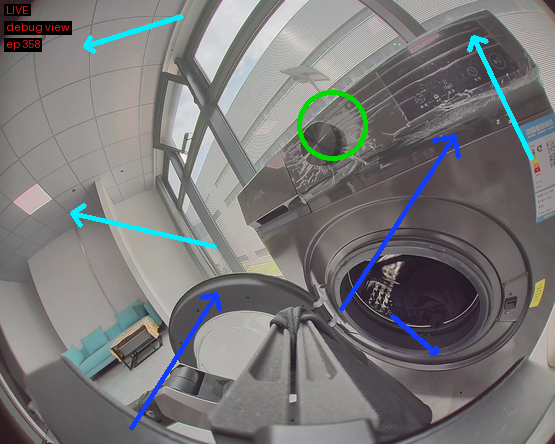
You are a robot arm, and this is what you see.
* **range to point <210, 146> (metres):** 1.8
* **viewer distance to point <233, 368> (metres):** 0.3
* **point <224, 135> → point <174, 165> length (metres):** 1.8
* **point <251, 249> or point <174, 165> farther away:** point <174, 165>
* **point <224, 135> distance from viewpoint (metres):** 1.4
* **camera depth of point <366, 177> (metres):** 0.2
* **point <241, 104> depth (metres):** 1.3
